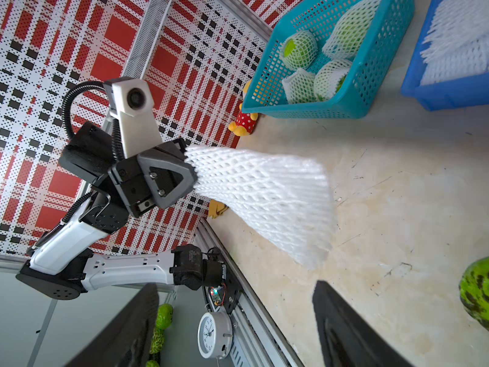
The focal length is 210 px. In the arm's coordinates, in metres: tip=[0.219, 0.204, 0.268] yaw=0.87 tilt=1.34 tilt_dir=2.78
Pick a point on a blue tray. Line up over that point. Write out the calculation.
Blue tray: pixel (464, 96)
Where the gripper would land: (441, 337)
Offset right in the picture ≈ 0.141 m
Offset up in the picture ≈ 0.203 m
Picture right, in the arm's axes = (cos(yaw), sin(yaw)) = (cos(0.87), sin(0.87)) = (0.645, 0.764)
Picture up, in the arm's axes = (-sin(yaw), cos(yaw)) = (-0.764, 0.645)
Move = offset right * picture right + offset up * picture up = 0.141 * (0.645, 0.764) + 0.203 * (-0.764, 0.645) = (-0.064, 0.239) m
New position = tip + move = (0.219, 0.204) + (-0.064, 0.239) = (0.155, 0.443) m
Length of the move = sqrt((-0.064)^2 + 0.239^2) = 0.247 m
Already lined up (within 0.02 m)? 0.247 >= 0.02, so no
